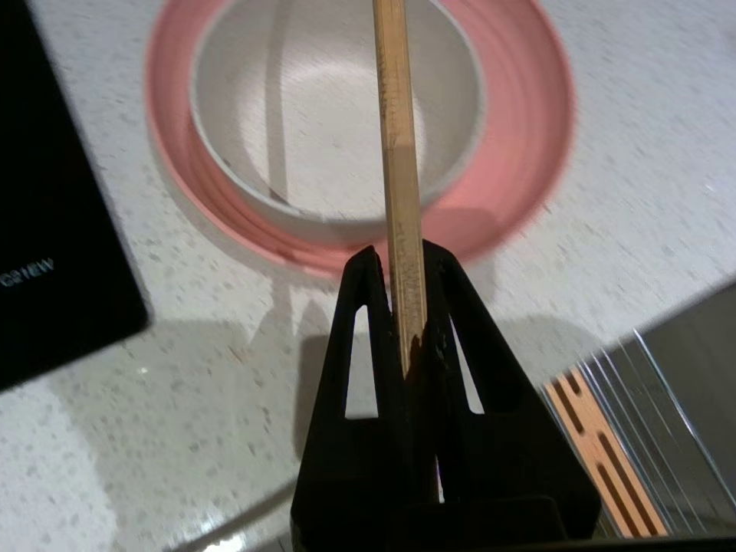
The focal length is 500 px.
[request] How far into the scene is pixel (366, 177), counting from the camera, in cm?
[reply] 24.0 centimetres
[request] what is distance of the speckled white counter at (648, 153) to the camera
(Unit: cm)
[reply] 24.6 centimetres
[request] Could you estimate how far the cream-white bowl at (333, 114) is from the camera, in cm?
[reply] 24.7 centimetres
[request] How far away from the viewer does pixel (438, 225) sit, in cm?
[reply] 23.0 centimetres
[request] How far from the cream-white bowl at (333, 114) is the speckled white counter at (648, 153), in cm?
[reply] 15.7 centimetres
